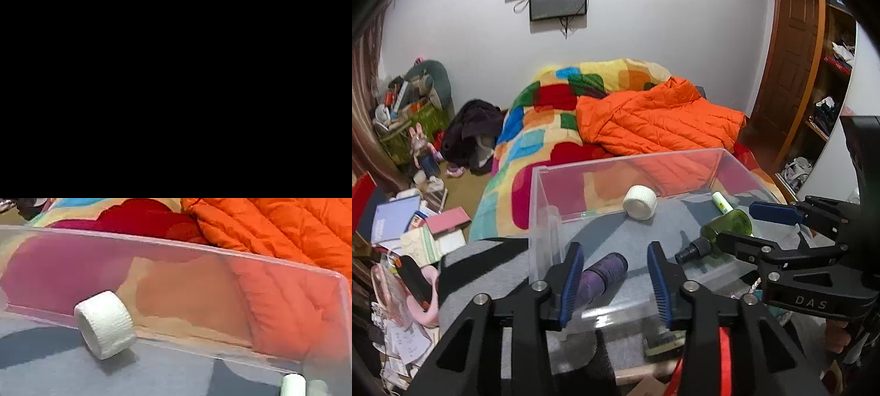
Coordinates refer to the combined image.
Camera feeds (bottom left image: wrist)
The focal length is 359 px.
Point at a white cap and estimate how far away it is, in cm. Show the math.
Location: (105, 323)
Opposite edges: (92, 296), (118, 354)
Apparent span = √((118 − 92)² + (354 − 296)²) = 64 px
True span ≈ 3.9 cm
Depth = focal length × true span ÷ apparent span = 359 × 3.9 ÷ 64 = 21.9 cm
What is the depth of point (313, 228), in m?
0.367
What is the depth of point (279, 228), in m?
0.395
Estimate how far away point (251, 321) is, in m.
0.212
